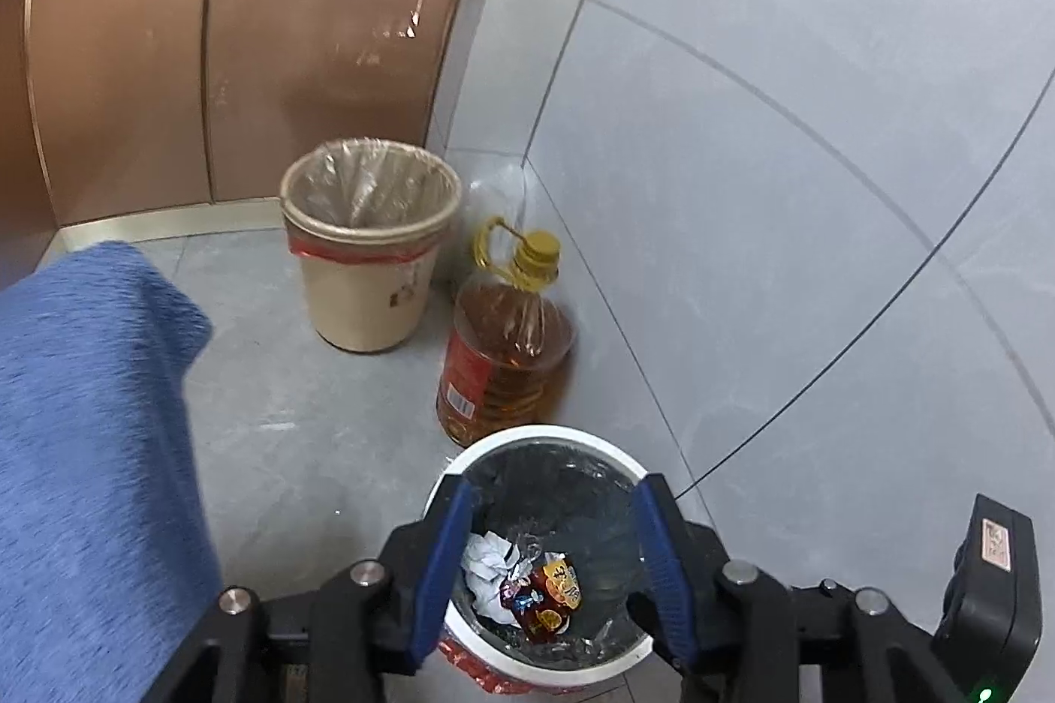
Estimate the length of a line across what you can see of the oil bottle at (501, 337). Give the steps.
Real size ~ 14.6 cm
Edges: (454, 323), (565, 356)
Size in the image = sqrt((565 - 454)**2 + (356 - 323)**2) = 116 px
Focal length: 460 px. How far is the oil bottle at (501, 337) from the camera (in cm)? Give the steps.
Depth = focal length * real size / size in the image = 460 * 14.6 / 116 = 57.9 cm
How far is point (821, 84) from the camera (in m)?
0.25
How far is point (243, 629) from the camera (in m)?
0.06
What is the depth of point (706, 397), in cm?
40.6
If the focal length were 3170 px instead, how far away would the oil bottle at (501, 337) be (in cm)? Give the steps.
Depth = focal length * real size / size in the image = 3170 * 14.6 / 116 = 399.0 cm
